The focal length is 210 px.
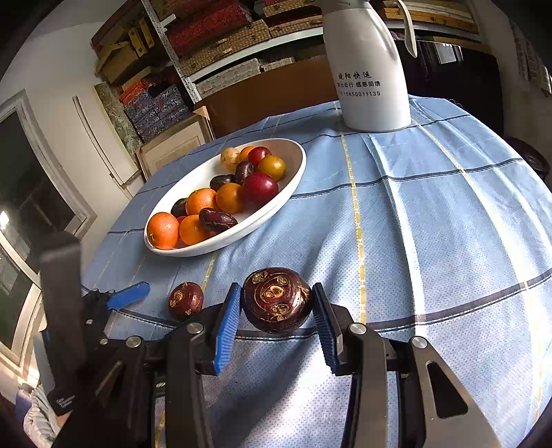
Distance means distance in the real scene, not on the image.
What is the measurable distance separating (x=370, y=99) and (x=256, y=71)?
97.3 centimetres

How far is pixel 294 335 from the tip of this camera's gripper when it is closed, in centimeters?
4.0

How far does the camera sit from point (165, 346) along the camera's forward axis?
66 mm

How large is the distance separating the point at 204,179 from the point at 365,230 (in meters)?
0.306

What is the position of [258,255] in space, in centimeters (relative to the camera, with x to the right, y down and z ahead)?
(-1.9, 2.0, 21.2)

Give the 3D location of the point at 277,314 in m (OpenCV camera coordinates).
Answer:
(0.000, 0.042, 0.107)

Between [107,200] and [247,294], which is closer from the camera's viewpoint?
[247,294]

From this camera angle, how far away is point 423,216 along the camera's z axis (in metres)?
0.168

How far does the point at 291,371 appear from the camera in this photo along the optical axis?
0.404 ft

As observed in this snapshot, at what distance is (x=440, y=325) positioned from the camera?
0.104m

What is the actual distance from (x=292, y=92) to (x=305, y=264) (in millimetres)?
1082

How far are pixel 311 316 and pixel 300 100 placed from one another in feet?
3.695

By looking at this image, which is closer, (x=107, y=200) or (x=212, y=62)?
(x=212, y=62)

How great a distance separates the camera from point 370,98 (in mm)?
274

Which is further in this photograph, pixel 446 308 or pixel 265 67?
pixel 265 67

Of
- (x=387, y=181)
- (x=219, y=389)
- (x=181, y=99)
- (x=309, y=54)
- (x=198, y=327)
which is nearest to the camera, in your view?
(x=198, y=327)

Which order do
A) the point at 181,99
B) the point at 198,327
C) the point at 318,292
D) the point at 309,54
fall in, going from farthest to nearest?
the point at 181,99, the point at 309,54, the point at 318,292, the point at 198,327

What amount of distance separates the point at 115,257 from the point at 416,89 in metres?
1.364

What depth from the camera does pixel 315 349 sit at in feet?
0.417

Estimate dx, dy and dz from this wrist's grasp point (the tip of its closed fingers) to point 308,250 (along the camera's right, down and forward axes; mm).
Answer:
(27, -22, 65)

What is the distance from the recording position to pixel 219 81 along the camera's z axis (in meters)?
0.967

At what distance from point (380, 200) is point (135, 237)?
1.400 feet

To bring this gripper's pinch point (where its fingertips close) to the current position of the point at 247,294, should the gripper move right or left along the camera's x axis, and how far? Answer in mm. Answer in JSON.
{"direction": "left", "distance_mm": 18}

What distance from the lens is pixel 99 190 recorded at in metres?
1.009

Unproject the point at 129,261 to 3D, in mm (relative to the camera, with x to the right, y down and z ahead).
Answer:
(-264, 47, 310)

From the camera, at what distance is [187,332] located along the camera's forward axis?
7.1 cm

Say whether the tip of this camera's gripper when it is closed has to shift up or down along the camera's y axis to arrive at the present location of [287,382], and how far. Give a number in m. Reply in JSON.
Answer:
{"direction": "down", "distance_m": 0.063}
